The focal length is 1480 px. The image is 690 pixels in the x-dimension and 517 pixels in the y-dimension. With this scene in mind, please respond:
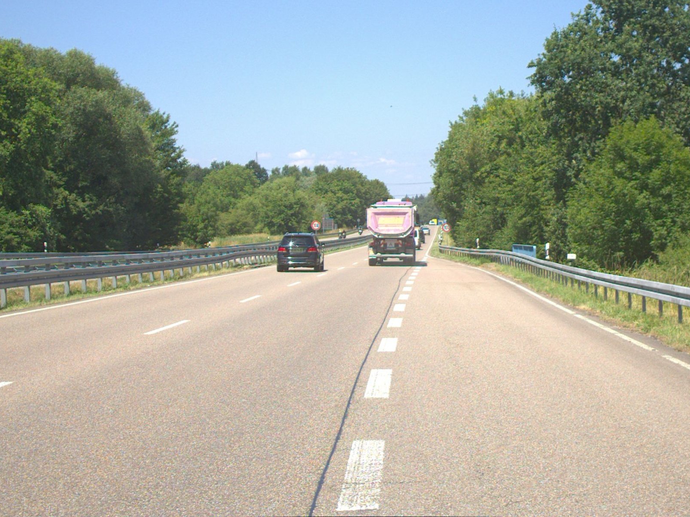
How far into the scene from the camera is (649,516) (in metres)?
8.17

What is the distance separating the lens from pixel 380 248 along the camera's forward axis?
78.7 m

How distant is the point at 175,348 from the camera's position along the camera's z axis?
65.7 ft

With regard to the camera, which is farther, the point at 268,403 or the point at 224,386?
the point at 224,386

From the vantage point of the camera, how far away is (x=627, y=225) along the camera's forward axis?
50281 millimetres

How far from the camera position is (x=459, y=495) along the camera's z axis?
347 inches

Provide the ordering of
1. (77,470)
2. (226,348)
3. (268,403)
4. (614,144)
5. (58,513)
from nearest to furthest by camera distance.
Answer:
1. (58,513)
2. (77,470)
3. (268,403)
4. (226,348)
5. (614,144)

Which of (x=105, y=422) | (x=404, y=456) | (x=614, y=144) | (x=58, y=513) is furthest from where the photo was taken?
(x=614, y=144)

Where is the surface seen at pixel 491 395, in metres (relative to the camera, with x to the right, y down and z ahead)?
(1.43, 1.33, 14.41)

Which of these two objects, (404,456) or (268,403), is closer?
(404,456)

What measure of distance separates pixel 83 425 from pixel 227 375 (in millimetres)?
4485

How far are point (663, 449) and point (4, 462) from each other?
469 cm

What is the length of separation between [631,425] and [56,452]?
185 inches

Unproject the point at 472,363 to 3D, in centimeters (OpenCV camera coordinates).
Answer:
(157, 128, 1805)

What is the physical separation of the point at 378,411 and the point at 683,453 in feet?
10.6

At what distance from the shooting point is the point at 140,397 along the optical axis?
45.9 feet

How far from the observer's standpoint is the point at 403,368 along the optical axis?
56.5 feet

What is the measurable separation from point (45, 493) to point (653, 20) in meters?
53.8

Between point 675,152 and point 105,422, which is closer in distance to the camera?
point 105,422

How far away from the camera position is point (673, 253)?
1633 inches

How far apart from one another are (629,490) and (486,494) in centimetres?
88

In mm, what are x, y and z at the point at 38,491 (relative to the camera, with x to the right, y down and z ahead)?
(-1849, 1397, 8943)

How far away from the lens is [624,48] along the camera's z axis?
57.1 metres
